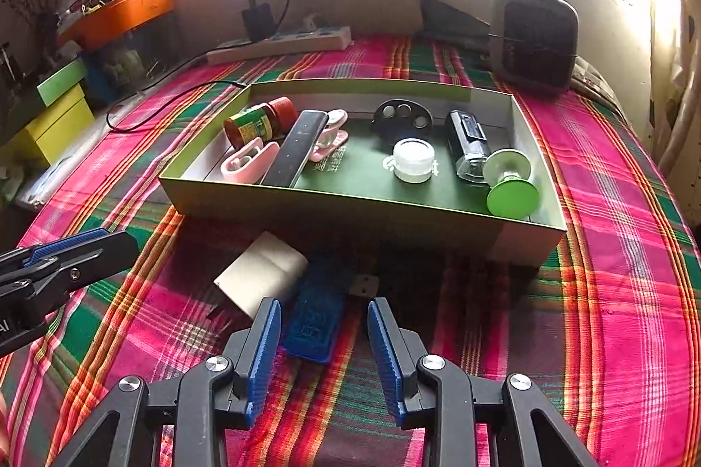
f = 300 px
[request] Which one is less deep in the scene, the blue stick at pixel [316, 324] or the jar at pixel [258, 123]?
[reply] blue stick
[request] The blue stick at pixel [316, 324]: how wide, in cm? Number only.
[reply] 2.3
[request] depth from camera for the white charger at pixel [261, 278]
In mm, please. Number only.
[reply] 138
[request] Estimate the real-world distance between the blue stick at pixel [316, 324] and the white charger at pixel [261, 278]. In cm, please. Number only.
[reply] 3.4
